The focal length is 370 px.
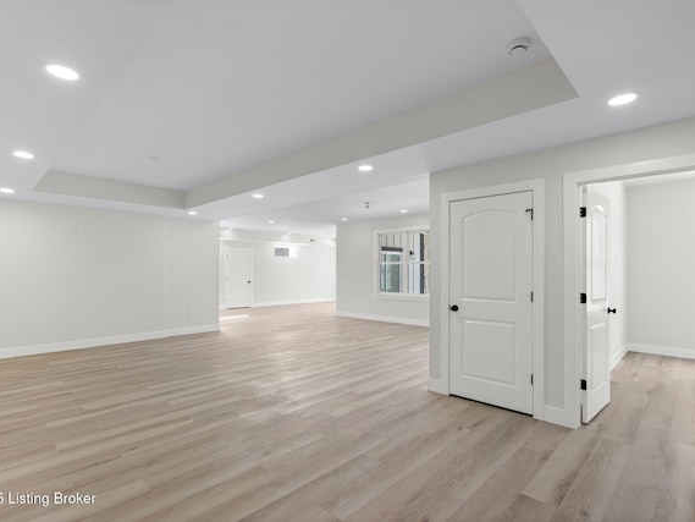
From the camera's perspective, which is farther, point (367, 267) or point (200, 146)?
point (367, 267)

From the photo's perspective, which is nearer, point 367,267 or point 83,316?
point 83,316

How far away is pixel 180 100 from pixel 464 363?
3.51 meters

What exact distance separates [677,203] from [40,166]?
8.16 metres

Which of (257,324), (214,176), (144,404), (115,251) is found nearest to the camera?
(144,404)

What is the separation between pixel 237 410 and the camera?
3.45 meters

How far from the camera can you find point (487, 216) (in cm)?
361

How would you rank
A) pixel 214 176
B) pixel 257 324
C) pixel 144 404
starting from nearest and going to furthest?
pixel 144 404, pixel 214 176, pixel 257 324

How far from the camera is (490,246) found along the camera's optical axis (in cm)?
359

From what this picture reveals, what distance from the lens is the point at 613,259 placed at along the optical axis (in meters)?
4.80

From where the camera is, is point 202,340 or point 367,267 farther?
point 367,267

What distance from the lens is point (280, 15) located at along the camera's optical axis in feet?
6.35

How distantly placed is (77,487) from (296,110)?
301 centimetres

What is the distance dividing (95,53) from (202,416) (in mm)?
2807

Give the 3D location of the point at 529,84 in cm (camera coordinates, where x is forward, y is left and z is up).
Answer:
(243, -119, 115)

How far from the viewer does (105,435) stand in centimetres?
292

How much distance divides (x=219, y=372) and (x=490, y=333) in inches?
129

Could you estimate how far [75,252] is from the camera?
20.5ft

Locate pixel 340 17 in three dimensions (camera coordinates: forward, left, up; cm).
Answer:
(195, 4, 127)

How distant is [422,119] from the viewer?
3054mm

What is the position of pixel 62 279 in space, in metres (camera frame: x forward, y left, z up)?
(6.13, 4.66, -0.30)

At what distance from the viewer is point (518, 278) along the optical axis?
3.40 metres

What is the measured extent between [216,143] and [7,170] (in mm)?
2272
